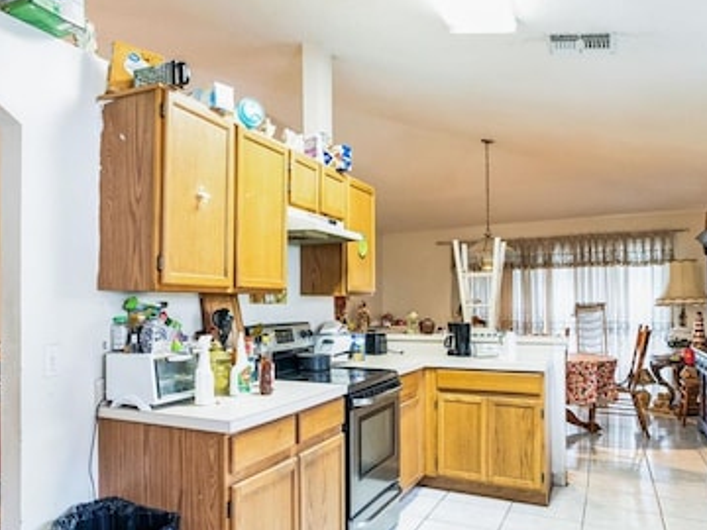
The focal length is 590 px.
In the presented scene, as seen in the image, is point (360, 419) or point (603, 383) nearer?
point (360, 419)

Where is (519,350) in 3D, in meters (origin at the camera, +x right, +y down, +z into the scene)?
(1.22, 0.66, 4.67)

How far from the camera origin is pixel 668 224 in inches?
323

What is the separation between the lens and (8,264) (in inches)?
73.6

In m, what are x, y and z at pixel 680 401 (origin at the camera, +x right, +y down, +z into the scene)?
(3.28, 1.42, 6.55)

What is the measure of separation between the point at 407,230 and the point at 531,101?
567 centimetres

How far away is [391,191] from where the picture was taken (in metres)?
7.61

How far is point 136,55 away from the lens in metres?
2.30

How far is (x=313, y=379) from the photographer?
2.97m

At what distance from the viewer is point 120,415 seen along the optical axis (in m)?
2.06

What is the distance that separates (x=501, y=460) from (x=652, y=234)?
17.5 feet

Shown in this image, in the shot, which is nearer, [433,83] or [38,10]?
[38,10]

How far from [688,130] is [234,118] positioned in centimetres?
351

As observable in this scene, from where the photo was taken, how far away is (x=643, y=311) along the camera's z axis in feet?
27.1

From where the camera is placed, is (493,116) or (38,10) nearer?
(38,10)

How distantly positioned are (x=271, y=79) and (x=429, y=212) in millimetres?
4669

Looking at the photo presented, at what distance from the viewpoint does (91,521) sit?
194 centimetres

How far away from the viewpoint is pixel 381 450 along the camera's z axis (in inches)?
125

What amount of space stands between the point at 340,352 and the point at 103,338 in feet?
6.91

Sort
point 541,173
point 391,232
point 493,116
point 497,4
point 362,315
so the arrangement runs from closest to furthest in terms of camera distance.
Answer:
1. point 497,4
2. point 493,116
3. point 362,315
4. point 541,173
5. point 391,232

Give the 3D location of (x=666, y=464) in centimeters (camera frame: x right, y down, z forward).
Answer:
(238, 156, 491)

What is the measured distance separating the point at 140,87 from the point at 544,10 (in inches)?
71.9

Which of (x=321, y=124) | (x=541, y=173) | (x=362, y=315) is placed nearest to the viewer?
(x=321, y=124)
